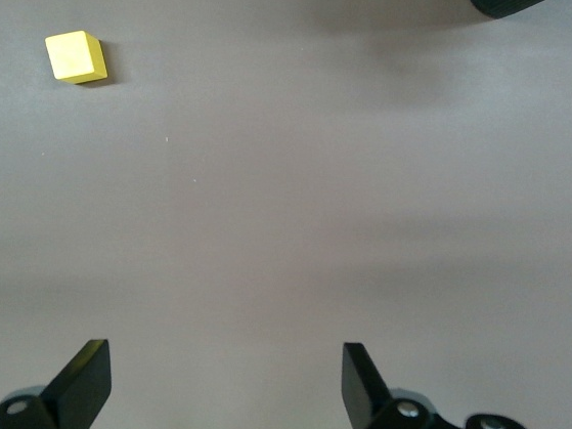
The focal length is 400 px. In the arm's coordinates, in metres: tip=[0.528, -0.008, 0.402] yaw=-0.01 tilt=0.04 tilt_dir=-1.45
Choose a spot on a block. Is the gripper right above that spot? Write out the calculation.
Block: at (75, 52)
Where the gripper would land: (244, 205)
Offset right in the image ≈ -0.197 m
Offset up in the image ≈ 0.197 m
Image right, in the arm's axes = (cos(yaw), sin(yaw)) = (cos(-0.01), sin(-0.01)) = (1.000, -0.010)
Image up, in the arm's axes = (-sin(yaw), cos(yaw)) = (0.010, 1.000)
Move = offset right × image right + offset up × image up = -0.197 × (1.000, -0.010) + 0.197 × (0.010, 1.000) = (-0.195, 0.199) m
New position = tip + move = (0.528, -0.008) + (-0.195, 0.199) = (0.333, 0.191) m
Length of the move = √((-0.195)² + 0.199²) = 0.279 m
Lined up (within 0.02 m)? 0.279 ≥ 0.02, so no
